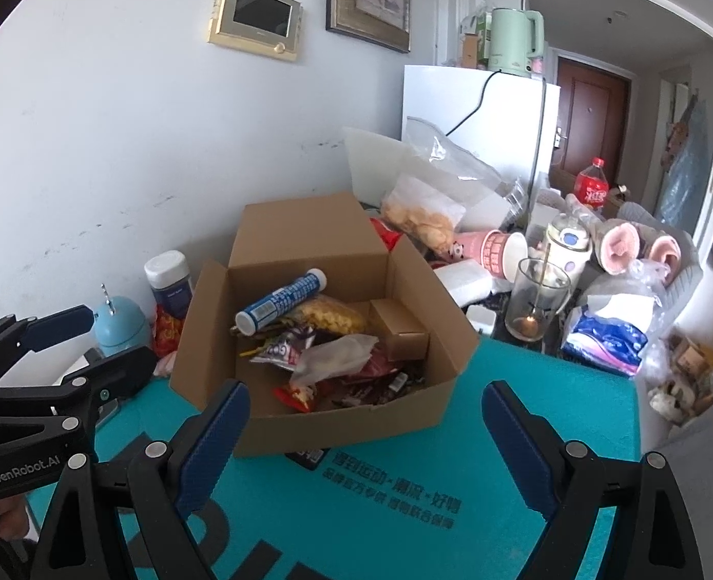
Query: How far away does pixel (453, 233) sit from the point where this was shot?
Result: Looks like 55.7 centimeters.
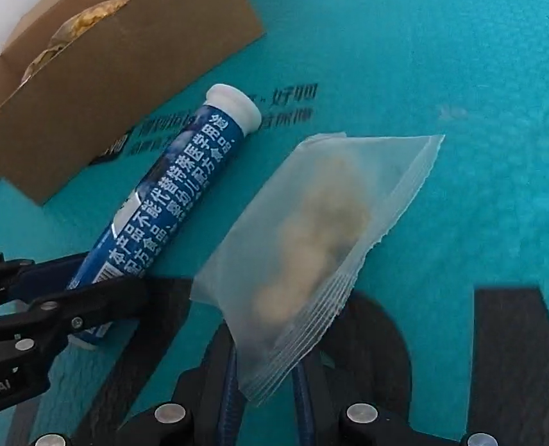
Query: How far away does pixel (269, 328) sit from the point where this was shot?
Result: Looks like 11.7 centimeters.
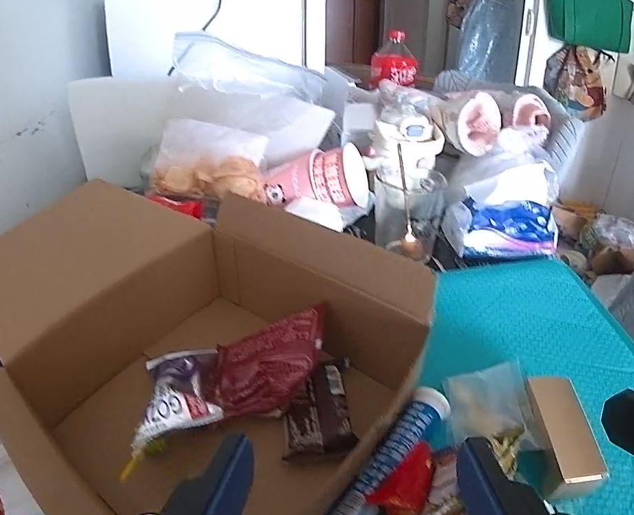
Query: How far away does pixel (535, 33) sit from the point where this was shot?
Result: Looks like 153.6 centimeters.
